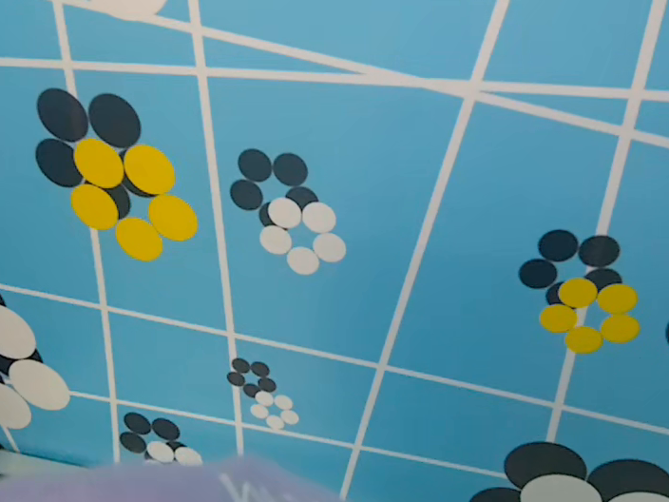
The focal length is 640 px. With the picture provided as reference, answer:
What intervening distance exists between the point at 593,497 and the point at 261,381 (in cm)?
24.8

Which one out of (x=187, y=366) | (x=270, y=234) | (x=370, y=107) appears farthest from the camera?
(x=187, y=366)

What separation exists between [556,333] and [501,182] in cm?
10.5

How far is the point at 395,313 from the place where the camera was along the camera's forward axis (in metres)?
0.41

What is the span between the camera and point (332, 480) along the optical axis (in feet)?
1.71

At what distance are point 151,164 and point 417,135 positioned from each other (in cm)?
16.1

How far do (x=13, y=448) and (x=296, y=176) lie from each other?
1.361 feet

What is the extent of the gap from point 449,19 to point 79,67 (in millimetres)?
204

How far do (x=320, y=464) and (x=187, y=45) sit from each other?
1.063ft

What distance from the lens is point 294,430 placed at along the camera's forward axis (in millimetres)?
497

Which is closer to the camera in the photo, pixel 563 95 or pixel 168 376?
pixel 563 95

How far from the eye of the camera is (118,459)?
1.848 ft

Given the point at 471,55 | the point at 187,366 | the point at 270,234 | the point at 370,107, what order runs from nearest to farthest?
the point at 471,55, the point at 370,107, the point at 270,234, the point at 187,366

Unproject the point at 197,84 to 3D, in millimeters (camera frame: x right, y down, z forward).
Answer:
(-76, -87, 346)

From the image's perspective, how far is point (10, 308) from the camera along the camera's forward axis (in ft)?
1.58

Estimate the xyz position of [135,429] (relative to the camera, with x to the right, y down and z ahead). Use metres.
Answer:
(-0.170, 0.142, 0.538)

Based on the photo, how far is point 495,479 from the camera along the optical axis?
19.03 inches

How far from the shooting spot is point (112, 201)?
40.4 centimetres

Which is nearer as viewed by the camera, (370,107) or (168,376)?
(370,107)

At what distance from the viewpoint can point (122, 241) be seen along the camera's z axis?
421 millimetres

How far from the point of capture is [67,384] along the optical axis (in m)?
0.52

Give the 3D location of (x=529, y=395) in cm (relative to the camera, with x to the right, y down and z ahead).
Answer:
(12.7, 8.9, 43.1)
